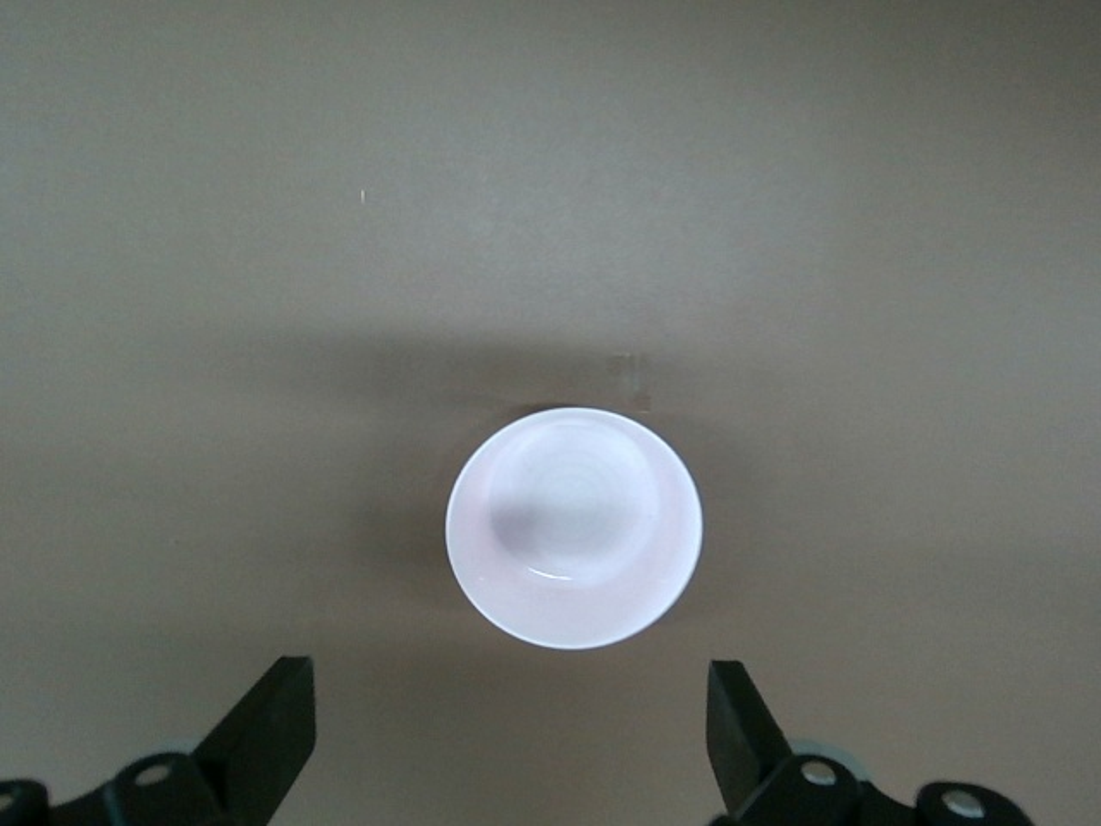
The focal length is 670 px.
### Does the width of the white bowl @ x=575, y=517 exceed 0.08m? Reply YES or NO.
YES

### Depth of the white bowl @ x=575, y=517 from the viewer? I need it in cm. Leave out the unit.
35.5

